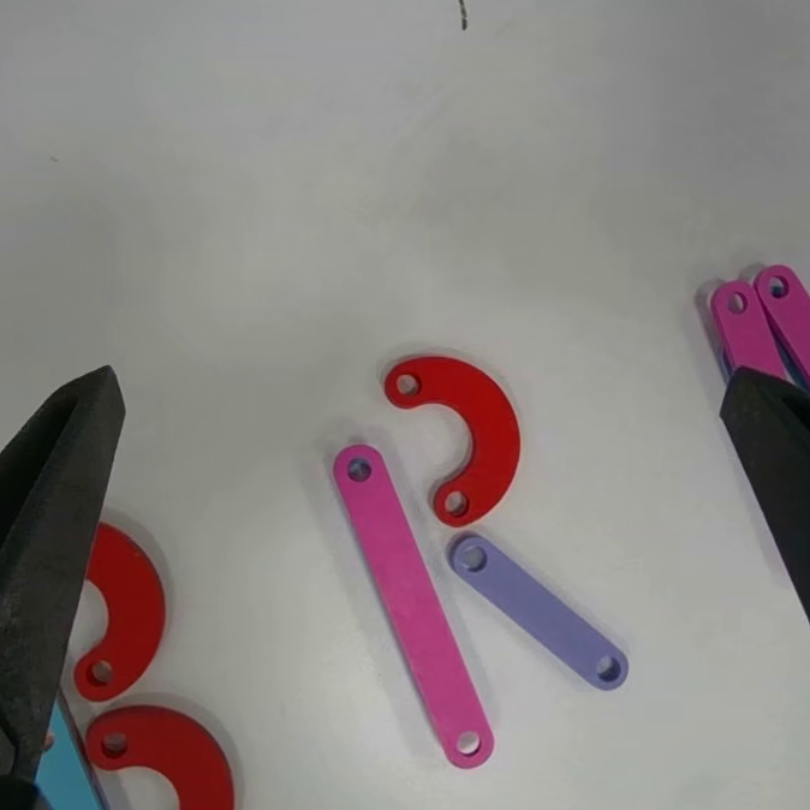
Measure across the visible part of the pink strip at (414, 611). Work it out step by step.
Actual size ≈ 13.1 cm
Edge pixels: (348, 447), (476, 764)
Size in pixels = √((476 − 348)² + (764 − 447)²) = 342 px
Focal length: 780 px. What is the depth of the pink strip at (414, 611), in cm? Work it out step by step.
Depth = focal length × actual size ÷ size in pixels = 780 × 13.1 ÷ 342 = 29.9 cm
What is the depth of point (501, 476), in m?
0.310
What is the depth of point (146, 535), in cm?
29.8
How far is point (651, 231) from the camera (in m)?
0.328
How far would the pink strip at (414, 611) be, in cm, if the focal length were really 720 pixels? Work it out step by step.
Depth = focal length × actual size ÷ size in pixels = 720 × 13.1 ÷ 342 = 27.6 cm
